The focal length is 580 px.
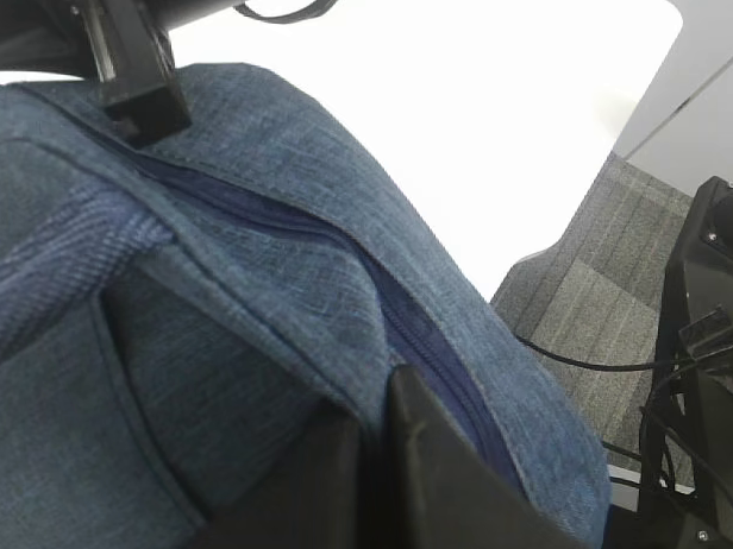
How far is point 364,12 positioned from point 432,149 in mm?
171

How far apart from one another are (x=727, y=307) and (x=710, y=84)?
0.961 metres

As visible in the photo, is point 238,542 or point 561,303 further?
point 561,303

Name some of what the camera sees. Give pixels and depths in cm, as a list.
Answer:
- black stand [706, 345]: 52.8 cm

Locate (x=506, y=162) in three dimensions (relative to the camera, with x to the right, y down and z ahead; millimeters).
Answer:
(133, -107, 555)

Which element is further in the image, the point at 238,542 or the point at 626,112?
the point at 626,112

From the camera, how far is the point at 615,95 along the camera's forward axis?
617 millimetres

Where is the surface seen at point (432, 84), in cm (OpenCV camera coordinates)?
(6.5, -18.7, 57.3)

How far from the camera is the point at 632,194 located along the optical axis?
1.532m

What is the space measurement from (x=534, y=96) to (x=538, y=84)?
0.057 feet

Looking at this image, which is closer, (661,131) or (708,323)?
(708,323)

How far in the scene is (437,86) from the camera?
573 mm

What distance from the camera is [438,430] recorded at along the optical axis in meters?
0.092

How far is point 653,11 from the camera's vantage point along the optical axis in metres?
0.682

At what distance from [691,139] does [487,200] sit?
1.146m

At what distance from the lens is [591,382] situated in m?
1.276

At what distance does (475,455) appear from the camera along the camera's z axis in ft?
0.281

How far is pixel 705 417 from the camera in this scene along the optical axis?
1.732 feet
